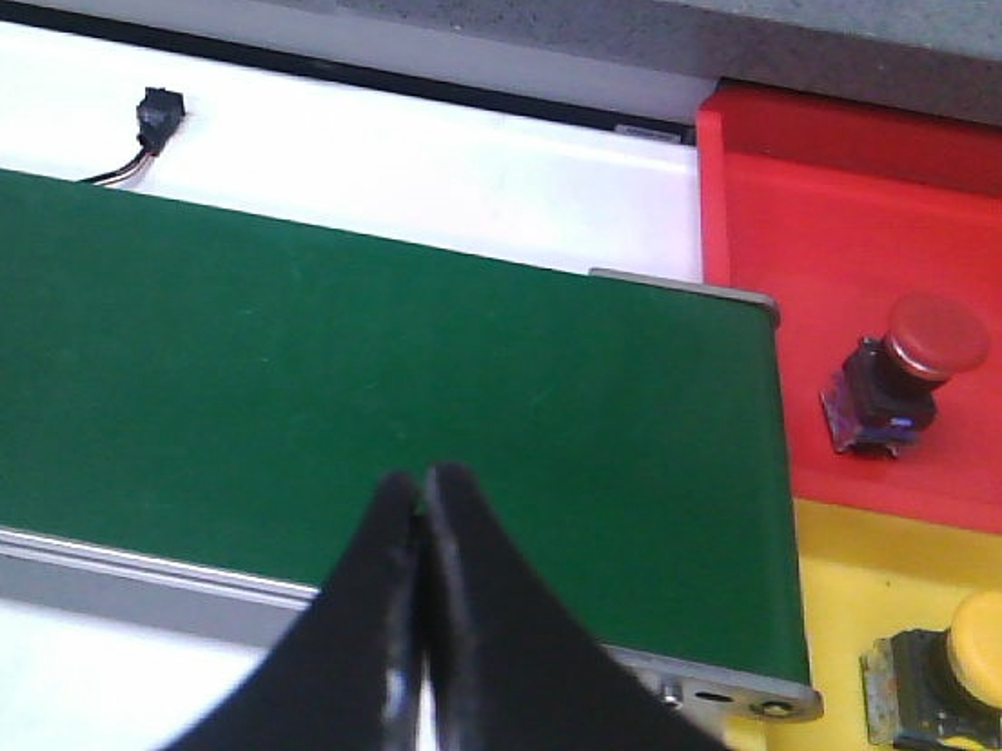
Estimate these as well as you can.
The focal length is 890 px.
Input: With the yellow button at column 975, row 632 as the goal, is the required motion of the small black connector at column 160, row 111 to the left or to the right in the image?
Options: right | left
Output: right
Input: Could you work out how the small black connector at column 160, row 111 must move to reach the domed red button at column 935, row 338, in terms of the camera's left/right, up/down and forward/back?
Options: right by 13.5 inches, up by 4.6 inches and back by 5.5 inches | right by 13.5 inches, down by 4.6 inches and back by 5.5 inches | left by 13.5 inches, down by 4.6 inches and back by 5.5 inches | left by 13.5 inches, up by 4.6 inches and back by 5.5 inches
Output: right by 13.5 inches, down by 4.6 inches and back by 5.5 inches
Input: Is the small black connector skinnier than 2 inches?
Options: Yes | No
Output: Yes
